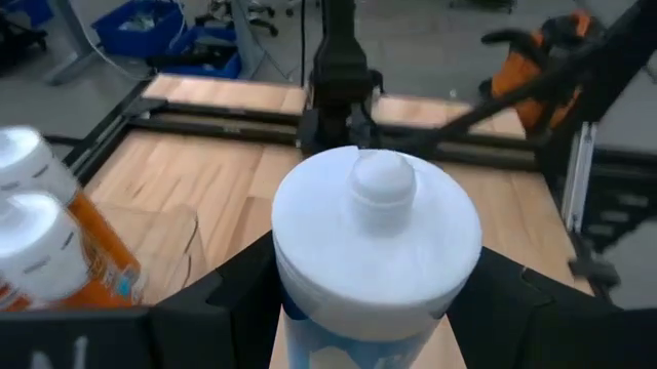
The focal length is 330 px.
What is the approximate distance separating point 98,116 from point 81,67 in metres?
0.666

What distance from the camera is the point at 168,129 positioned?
594 mm

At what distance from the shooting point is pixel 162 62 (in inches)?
82.88

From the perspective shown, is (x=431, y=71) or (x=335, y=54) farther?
(x=431, y=71)

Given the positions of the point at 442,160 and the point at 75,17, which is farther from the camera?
the point at 75,17

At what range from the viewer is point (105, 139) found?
0.558 metres

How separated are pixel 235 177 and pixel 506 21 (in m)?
3.757

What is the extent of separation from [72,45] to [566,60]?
120.89 inches

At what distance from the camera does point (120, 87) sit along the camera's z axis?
224.2 centimetres

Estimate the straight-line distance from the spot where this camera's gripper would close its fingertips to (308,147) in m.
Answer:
0.449

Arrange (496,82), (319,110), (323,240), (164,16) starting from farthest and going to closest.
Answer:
(164,16) → (496,82) → (319,110) → (323,240)

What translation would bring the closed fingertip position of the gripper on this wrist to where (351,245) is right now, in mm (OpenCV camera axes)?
(-6, -6, -37)

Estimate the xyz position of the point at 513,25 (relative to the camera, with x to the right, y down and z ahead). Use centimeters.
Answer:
(180.5, -161.1, 325.1)

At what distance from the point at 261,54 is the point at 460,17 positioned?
6.889 ft

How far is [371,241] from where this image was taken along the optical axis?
73 millimetres

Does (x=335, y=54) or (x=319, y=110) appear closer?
(x=335, y=54)

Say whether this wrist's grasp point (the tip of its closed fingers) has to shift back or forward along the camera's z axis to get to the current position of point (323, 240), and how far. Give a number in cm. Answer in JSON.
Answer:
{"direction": "back", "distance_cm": 3.6}

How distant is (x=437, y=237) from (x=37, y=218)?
236mm

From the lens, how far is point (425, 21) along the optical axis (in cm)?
322.6

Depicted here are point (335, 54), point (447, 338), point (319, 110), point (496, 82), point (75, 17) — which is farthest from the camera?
point (75, 17)

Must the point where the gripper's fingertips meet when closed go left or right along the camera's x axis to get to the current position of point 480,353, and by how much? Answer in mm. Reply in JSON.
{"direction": "right", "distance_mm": 25}

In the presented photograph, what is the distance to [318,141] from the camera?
21.72 inches

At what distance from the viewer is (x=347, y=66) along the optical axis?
0.463 meters

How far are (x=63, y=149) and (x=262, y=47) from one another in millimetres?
1474

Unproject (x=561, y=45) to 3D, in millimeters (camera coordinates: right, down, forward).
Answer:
(1186, -735, 1695)

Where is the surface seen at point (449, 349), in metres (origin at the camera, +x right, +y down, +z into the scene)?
(0.132, 0.180, 0.368)

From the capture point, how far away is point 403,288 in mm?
69
